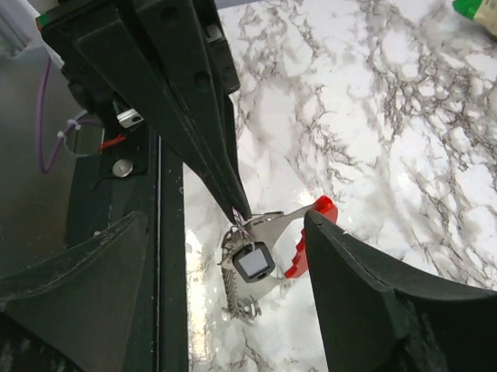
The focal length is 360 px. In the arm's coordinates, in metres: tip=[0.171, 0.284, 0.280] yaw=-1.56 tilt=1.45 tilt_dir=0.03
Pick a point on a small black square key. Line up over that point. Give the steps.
Small black square key: at (252, 261)
Where the gripper would land: (242, 266)
Gap right in the image ≈ 0.006 m
Gap up in the image ≈ 0.002 m
Image right, in the arm's axes = (cos(yaw), sin(yaw)) = (cos(-1.56), sin(-1.56)) = (0.011, -1.000)
Image up, in the arm's axes = (-sin(yaw), cos(yaw)) = (1.000, 0.011)
Move = gap right * image right + gap up * image up = 0.006 * (0.011, -1.000) + 0.002 * (1.000, 0.011) = (0.002, -0.006) m
Goal = tip + move = (0.171, 0.284) + (0.002, -0.006) = (0.173, 0.278) m
Distance to move = sqrt(0.002^2 + (-0.006)^2) = 0.006 m
Lined up to begin with (within 0.02 m)? 0.006 < 0.02, so yes
